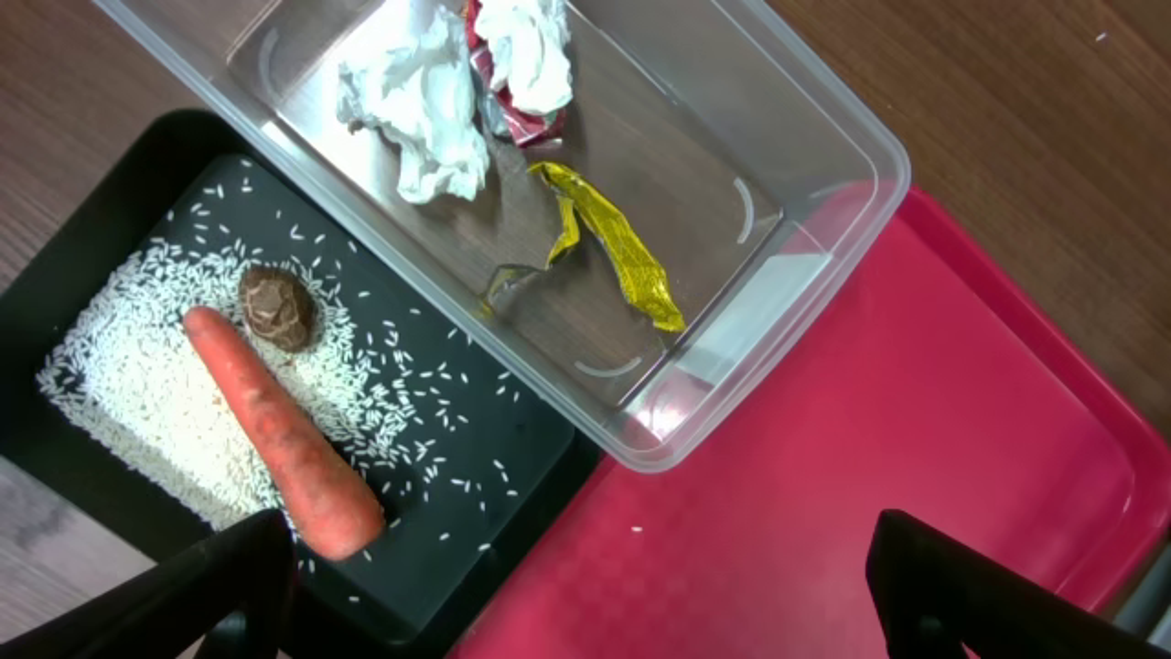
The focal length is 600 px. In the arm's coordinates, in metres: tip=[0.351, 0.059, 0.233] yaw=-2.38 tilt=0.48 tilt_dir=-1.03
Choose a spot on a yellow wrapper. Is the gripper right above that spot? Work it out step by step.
Yellow wrapper: at (582, 204)
Where the gripper would land: (536, 393)
Error right in the image ≈ 0.021 m
Error up in the image ≈ 0.099 m
Image right, in the arm's axes = (cos(yaw), sin(yaw)) = (cos(-2.38), sin(-2.38)) = (-0.724, -0.690)
Image up, in the arm's axes = (-sin(yaw), cos(yaw)) = (0.690, -0.724)
Move = error right * image right + error up * image up = 0.021 * (-0.724, -0.690) + 0.099 * (0.690, -0.724) = (0.053, -0.086) m
New position = tip + move = (0.351, 0.059) + (0.053, -0.086) = (0.404, -0.027) m
Length of the move = sqrt(0.053^2 + (-0.086)^2) = 0.101 m
Lined up (within 0.02 m)? 0.101 >= 0.02, so no
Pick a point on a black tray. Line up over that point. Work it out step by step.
Black tray: at (408, 621)
Where the gripper would land: (536, 393)
Error right in the image ≈ -0.070 m
Error up in the image ≈ -0.129 m
Image right, in the arm's axes = (cos(yaw), sin(yaw)) = (cos(-2.38), sin(-2.38)) = (-0.724, -0.690)
Image up, in the arm's axes = (-sin(yaw), cos(yaw)) = (0.690, -0.724)
Move = error right * image right + error up * image up = -0.070 * (-0.724, -0.690) + (-0.129) * (0.690, -0.724) = (-0.038, 0.142) m
New position = tip + move = (0.351, 0.059) + (-0.038, 0.142) = (0.313, 0.201) m
Length of the move = sqrt((-0.038)^2 + 0.142^2) = 0.147 m
Lined up before moving (within 0.02 m)? 0.147 >= 0.02, so no
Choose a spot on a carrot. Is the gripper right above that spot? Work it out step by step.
Carrot: at (335, 511)
Where the gripper would land: (536, 393)
Error right in the image ≈ -0.099 m
Error up in the image ≈ -0.055 m
Image right, in the arm's axes = (cos(yaw), sin(yaw)) = (cos(-2.38), sin(-2.38)) = (-0.724, -0.690)
Image up, in the arm's axes = (-sin(yaw), cos(yaw)) = (0.690, -0.724)
Move = error right * image right + error up * image up = -0.099 * (-0.724, -0.690) + (-0.055) * (0.690, -0.724) = (0.034, 0.108) m
New position = tip + move = (0.351, 0.059) + (0.034, 0.108) = (0.385, 0.167) m
Length of the move = sqrt(0.034^2 + 0.108^2) = 0.113 m
Lined up (within 0.02 m)? 0.113 >= 0.02, so no
